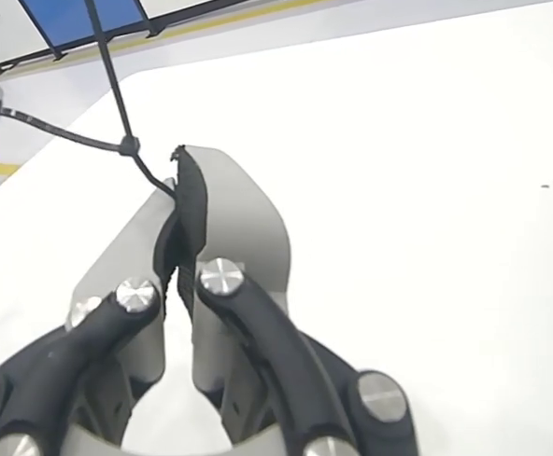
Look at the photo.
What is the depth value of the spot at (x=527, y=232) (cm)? 24.7 cm.
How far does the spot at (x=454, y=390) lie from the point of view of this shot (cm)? 20.6 cm.
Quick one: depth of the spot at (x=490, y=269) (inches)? 9.4 in.
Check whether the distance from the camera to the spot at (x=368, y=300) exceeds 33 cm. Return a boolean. False
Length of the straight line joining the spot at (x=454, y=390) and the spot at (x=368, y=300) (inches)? 2.2 in.
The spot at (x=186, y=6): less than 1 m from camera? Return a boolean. False
